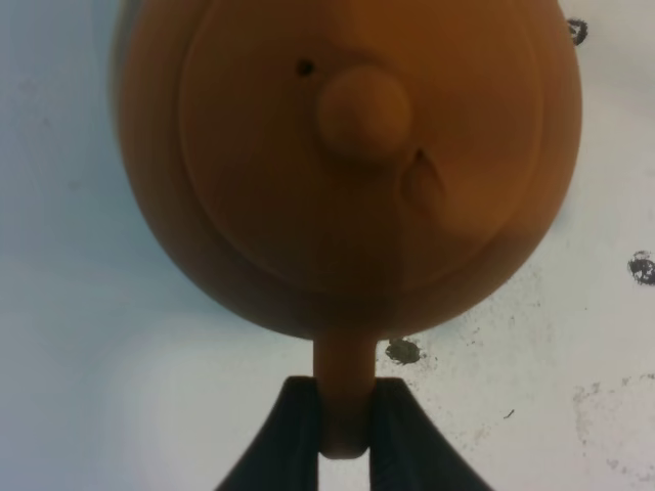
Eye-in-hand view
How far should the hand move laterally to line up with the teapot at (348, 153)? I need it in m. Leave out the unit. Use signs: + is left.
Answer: +0.001
